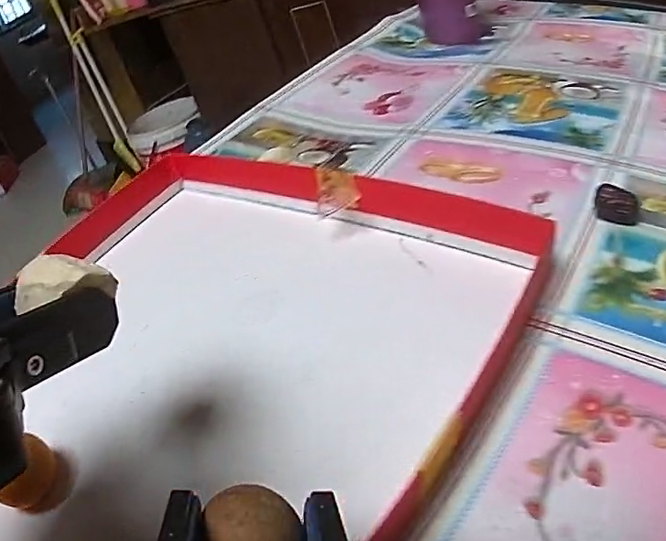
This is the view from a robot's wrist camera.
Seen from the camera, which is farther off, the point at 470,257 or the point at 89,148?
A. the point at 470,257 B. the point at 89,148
B. the point at 89,148
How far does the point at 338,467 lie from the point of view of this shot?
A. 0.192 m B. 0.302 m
A. 0.192 m
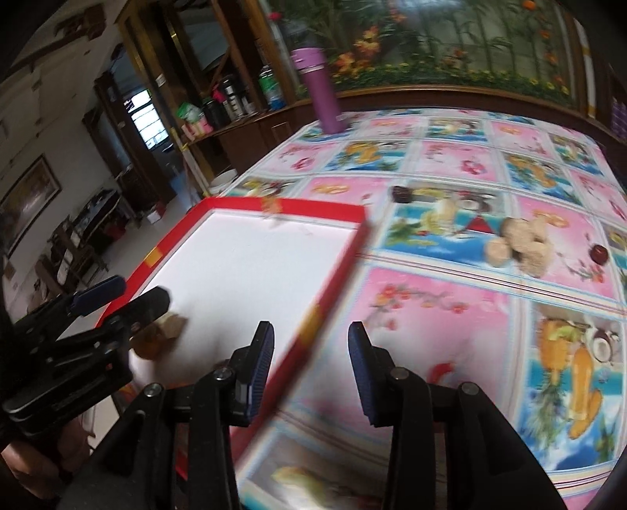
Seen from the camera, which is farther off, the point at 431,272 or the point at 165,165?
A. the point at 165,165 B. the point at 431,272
A. the point at 165,165
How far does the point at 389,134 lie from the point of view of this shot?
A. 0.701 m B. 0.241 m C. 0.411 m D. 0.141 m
C. 0.411 m
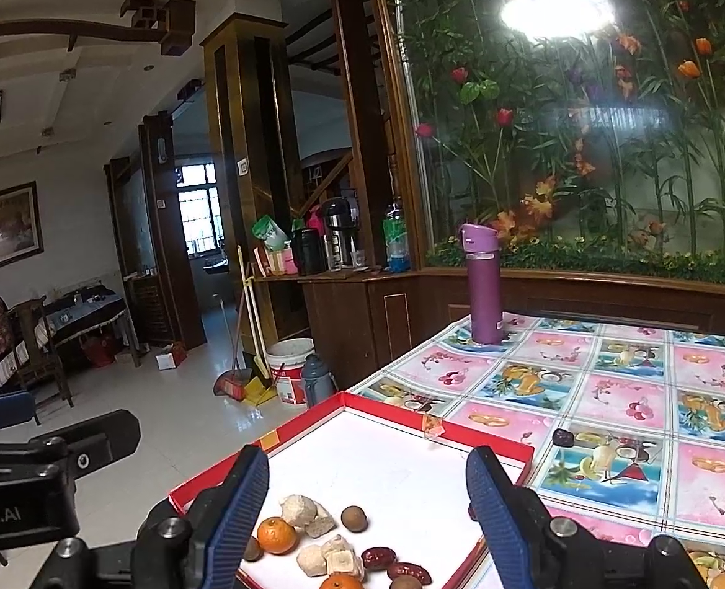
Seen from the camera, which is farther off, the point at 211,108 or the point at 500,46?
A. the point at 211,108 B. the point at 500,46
A. the point at 211,108
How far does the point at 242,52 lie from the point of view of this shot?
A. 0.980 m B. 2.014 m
B. 2.014 m
